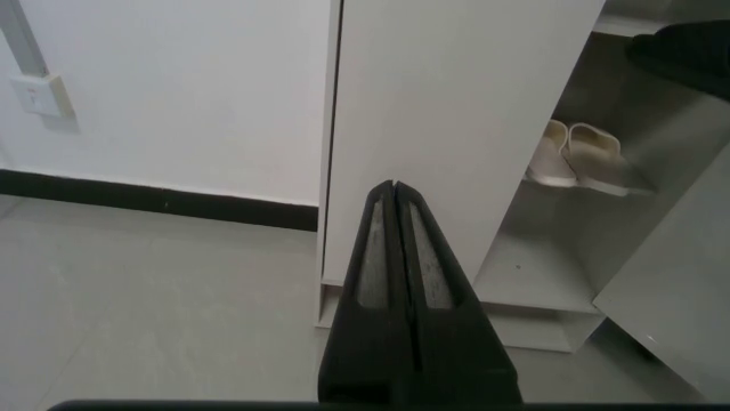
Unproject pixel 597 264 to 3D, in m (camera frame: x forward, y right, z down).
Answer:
(0.622, 0.398, 0.092)

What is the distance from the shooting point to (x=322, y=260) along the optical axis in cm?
52.3

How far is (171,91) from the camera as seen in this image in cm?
65.6

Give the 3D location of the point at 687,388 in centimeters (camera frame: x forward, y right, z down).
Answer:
(65.8, 58.5, 32.1)

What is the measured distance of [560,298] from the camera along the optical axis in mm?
610

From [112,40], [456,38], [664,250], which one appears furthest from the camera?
[112,40]

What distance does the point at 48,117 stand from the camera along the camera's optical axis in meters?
0.698

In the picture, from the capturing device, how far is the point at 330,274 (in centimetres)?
54.3

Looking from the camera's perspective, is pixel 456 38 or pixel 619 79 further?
pixel 619 79

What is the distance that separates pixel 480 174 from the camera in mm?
432

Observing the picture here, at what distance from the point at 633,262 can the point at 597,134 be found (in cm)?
19.3

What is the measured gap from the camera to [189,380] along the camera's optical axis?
0.569 meters

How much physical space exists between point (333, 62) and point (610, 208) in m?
0.522

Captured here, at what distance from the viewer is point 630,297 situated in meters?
0.542

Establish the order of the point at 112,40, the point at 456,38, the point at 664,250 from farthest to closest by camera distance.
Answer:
1. the point at 112,40
2. the point at 664,250
3. the point at 456,38

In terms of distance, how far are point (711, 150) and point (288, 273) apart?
67.0 cm

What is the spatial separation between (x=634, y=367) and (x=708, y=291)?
0.295 m

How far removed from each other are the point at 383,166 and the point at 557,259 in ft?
1.429

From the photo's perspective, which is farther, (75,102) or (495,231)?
(75,102)

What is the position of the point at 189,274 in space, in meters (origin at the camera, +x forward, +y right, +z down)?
(0.712, -0.329, 0.124)

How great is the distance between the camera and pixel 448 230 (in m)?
0.487

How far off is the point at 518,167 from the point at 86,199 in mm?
862
